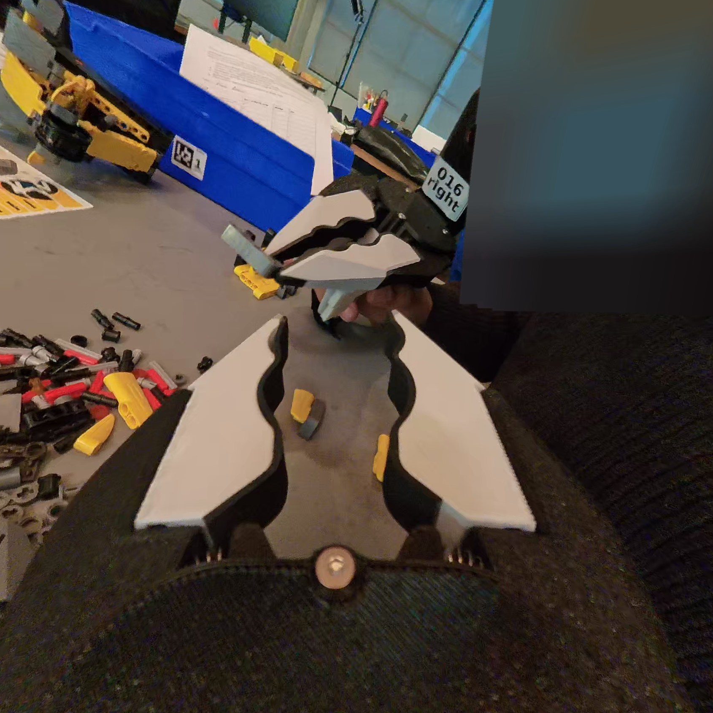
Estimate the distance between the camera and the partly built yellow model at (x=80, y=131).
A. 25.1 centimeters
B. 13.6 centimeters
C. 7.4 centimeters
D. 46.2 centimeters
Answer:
A. 25.1 centimeters
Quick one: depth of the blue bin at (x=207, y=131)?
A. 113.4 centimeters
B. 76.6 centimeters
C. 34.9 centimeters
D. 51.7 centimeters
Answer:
C. 34.9 centimeters
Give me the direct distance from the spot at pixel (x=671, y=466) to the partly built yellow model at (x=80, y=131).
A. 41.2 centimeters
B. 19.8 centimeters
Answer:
A. 41.2 centimeters
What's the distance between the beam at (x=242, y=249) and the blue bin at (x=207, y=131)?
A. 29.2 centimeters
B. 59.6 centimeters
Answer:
A. 29.2 centimeters
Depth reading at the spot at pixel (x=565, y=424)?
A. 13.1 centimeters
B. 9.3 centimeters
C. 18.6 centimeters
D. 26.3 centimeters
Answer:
C. 18.6 centimeters
